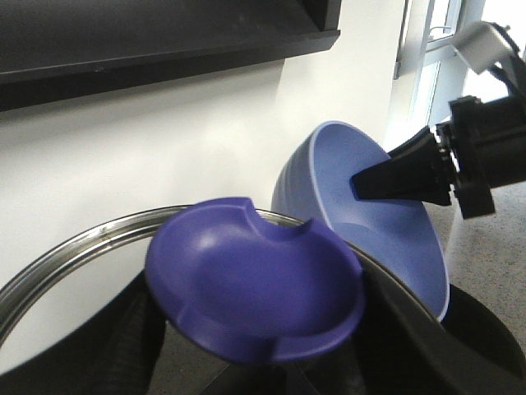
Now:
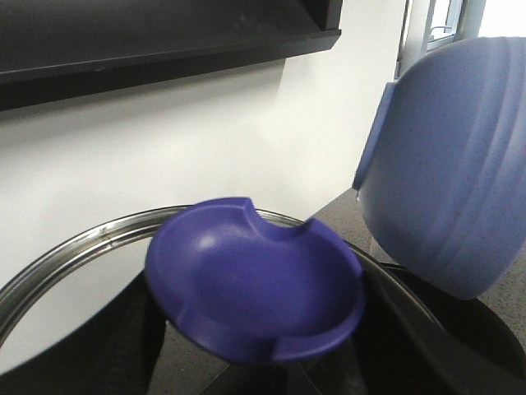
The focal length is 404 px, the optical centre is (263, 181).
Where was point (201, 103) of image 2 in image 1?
[201, 103]
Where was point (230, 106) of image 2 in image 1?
[230, 106]
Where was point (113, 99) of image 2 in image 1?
[113, 100]
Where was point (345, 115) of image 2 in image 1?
[345, 115]
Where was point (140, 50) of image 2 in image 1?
[139, 51]
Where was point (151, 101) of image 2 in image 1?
[151, 101]
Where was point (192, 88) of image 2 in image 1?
[192, 88]
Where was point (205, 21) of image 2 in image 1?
[204, 22]
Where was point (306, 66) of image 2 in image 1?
[305, 66]
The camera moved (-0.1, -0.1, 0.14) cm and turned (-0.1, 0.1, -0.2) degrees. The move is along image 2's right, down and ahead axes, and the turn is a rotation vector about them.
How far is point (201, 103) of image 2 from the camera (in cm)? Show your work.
Same point in image 1: (201, 103)
Lens distortion: small
Without the rotation = (201, 103) rotated by (0.1, -0.1, 0.2) degrees = (201, 102)
Disparity in y = 102 - 103 = -1 px, too small to triangulate
Depth by eye: about 43.3 cm
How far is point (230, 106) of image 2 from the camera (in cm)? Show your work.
Same point in image 1: (230, 106)
Lens distortion: small
Without the rotation = (230, 106) rotated by (0.1, -0.1, 0.2) degrees = (230, 105)
Disparity in y = 105 - 106 = -1 px, too small to triangulate
Depth by eye: about 47.0 cm
